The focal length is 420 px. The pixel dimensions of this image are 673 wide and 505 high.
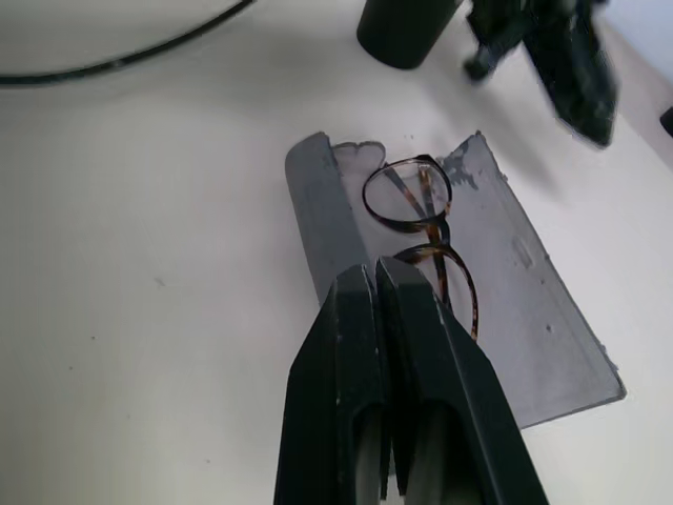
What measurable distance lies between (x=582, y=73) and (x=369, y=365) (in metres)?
0.219

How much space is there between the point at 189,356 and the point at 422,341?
116 mm

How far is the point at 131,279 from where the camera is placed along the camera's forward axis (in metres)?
0.164

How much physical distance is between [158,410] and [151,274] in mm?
54

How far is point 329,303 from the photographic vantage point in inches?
3.01

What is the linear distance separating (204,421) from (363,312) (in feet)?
0.332

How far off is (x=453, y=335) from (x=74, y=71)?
223 millimetres

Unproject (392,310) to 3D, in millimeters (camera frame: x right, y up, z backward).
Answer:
(11, -10, -73)

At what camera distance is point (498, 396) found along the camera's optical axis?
61 millimetres

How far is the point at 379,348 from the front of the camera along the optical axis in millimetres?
68

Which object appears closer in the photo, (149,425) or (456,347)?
(456,347)

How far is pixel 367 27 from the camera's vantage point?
0.292 meters

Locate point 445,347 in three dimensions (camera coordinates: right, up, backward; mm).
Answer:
(17, -15, -64)

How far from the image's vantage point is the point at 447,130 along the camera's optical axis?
0.286m

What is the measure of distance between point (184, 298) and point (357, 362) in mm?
122

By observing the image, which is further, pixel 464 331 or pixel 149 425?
pixel 149 425

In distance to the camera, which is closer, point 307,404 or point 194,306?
point 307,404

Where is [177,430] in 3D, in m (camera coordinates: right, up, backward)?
(-0.053, -0.061, -0.141)

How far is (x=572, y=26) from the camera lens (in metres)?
0.204

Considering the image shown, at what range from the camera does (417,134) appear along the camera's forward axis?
0.892 feet

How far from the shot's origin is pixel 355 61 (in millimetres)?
298
